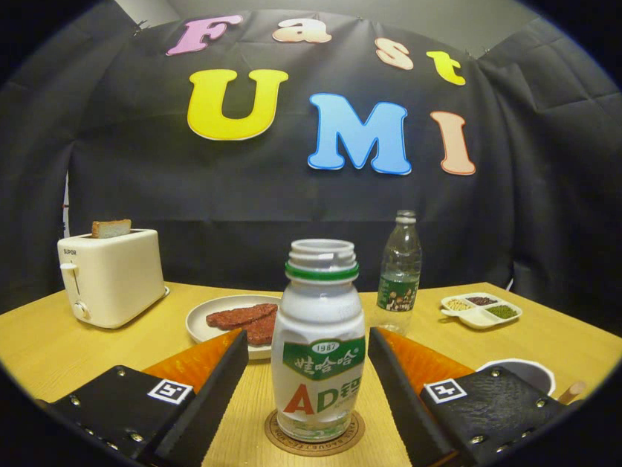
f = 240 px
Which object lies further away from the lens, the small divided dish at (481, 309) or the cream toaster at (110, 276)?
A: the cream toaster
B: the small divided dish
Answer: B: the small divided dish
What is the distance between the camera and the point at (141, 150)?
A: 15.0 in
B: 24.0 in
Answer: B: 24.0 in
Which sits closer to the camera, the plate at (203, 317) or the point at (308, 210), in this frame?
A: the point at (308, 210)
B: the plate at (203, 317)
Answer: B: the plate at (203, 317)
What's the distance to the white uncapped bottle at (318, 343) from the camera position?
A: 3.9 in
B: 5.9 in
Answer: A: 3.9 in
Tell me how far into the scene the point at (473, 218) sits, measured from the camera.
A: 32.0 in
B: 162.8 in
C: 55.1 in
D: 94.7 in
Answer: A: 32.0 in
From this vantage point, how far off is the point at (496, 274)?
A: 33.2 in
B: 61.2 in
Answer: A: 33.2 in
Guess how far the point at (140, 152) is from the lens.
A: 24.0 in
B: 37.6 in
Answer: A: 24.0 in
